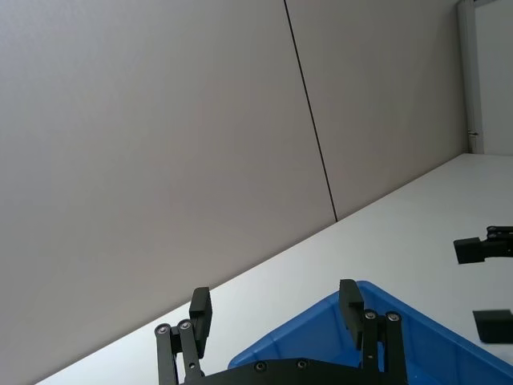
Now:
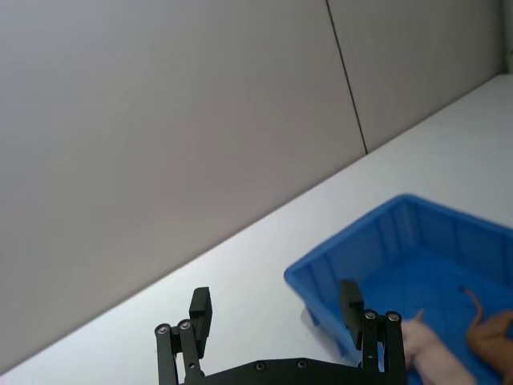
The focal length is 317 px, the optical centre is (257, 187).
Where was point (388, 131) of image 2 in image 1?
[358, 200]
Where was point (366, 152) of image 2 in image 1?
[336, 219]
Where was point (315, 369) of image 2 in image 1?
on the gripper
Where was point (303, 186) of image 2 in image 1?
[269, 251]
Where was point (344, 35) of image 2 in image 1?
[317, 107]
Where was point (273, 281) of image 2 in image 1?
[224, 363]
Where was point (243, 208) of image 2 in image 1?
[204, 271]
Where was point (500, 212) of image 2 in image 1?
[459, 304]
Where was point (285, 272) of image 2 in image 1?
[230, 365]
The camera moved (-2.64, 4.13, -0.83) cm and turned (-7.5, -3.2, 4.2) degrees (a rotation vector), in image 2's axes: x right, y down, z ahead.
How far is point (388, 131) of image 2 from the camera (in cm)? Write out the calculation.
Match in image 1: (358, 200)
Lens distortion: small
With the camera's turn undone = (358, 200) rotated by (7.5, 3.2, -4.2) degrees = (378, 150)
Disparity in y = 150 - 131 = 19 px
Pixels from centre = 150 - 187 = -37 px
Depth = (focal length · move down - pixels from centre · move ahead) / disparity = (317 · 4.13 - (-37) · (-0.83)) / 19 = (1309.21 - 30.71) / 19 = 1278.5 / 19 = 67.3 cm
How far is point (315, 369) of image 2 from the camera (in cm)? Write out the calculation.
Match in image 1: it moves with the camera, so can't triangulate
Estimated depth ≈ 12.3 cm
